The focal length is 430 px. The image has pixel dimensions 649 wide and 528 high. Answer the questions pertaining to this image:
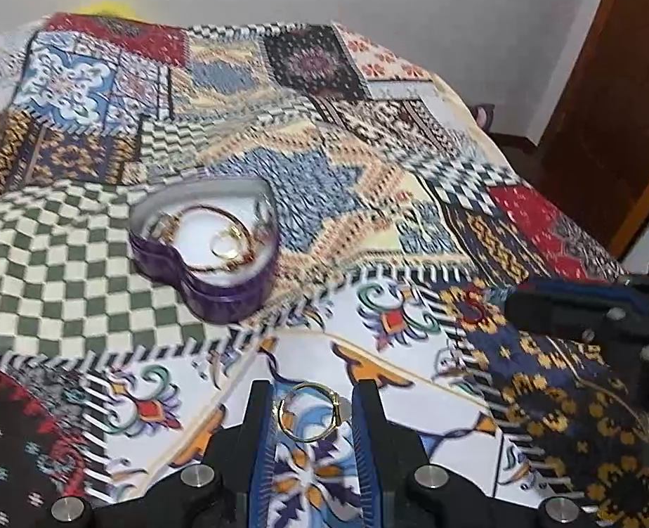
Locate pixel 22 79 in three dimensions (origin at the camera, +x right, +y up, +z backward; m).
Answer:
(-0.362, 0.229, -0.392)

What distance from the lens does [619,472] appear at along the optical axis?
0.148 metres

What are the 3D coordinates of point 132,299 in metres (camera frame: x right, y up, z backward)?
(-0.119, -0.021, -0.249)

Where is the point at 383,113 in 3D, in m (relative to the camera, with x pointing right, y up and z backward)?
(0.088, 0.227, -0.620)

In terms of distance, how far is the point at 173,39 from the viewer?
65.6 cm

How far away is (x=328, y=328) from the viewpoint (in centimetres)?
21.9

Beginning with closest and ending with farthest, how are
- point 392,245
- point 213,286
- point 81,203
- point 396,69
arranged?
point 213,286, point 392,245, point 81,203, point 396,69

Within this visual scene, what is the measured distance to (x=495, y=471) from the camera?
6.32 inches

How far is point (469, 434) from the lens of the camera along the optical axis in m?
0.178

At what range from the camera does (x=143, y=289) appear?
0.256 m

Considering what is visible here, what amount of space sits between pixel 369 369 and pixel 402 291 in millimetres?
58

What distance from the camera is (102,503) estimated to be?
15.1cm

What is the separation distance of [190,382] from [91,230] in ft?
0.462

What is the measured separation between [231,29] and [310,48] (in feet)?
0.538

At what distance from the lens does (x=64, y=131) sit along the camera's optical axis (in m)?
0.398

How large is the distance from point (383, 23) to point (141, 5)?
2.834 feet

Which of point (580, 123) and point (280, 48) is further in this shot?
point (580, 123)

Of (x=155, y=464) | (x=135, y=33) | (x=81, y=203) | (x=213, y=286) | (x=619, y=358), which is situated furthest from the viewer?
(x=135, y=33)

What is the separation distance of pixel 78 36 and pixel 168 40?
0.204 m

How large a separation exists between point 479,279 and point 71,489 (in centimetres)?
26.9

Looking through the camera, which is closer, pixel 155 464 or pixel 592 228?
pixel 155 464

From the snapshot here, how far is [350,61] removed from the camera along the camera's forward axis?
0.698 m

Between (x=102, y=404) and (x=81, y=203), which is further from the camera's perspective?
(x=81, y=203)
